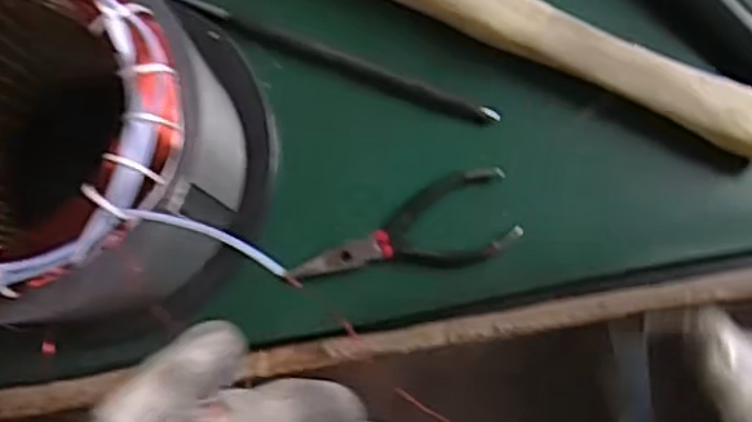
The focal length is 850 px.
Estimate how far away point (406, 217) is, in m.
0.462
